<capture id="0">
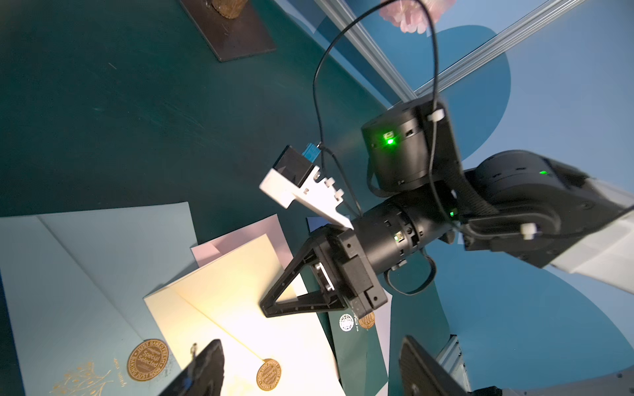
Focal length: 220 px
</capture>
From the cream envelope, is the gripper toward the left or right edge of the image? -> right
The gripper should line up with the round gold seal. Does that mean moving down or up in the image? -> down
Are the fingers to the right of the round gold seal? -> yes
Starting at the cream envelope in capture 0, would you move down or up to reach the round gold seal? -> down
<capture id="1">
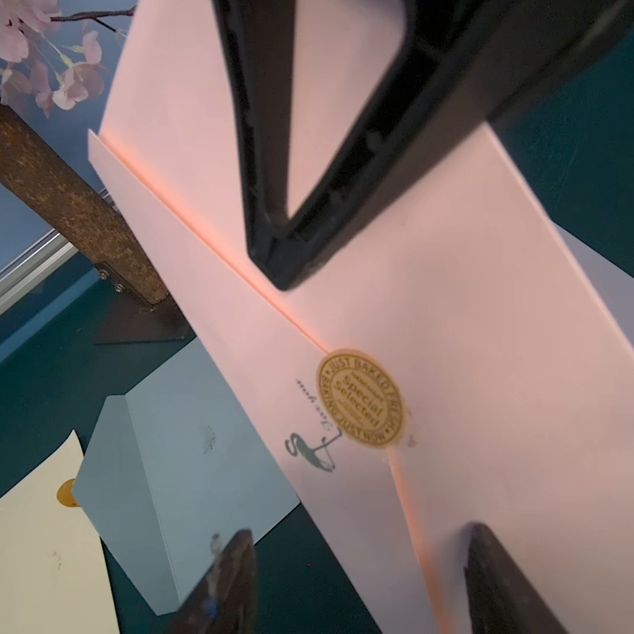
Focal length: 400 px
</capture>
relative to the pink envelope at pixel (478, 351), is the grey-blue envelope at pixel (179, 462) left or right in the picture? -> left
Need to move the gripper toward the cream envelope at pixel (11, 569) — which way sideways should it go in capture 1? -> left
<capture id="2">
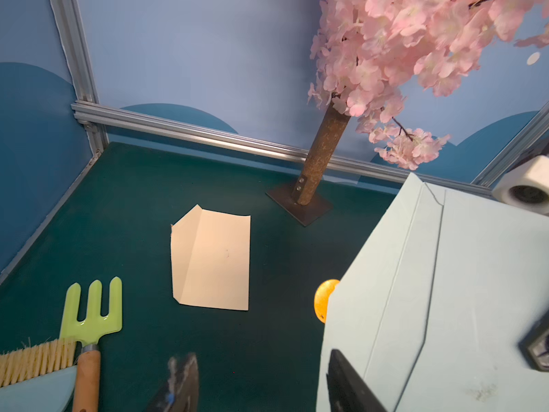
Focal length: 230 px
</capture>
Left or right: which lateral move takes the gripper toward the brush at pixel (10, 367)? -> left
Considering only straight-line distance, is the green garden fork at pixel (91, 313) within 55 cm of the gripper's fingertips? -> yes
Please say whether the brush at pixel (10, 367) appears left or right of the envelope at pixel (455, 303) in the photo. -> left
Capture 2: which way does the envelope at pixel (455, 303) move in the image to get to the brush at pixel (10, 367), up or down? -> down
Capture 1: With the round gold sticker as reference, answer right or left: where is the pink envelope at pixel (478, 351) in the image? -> right
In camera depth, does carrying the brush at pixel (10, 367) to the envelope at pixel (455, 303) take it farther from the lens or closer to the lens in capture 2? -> closer
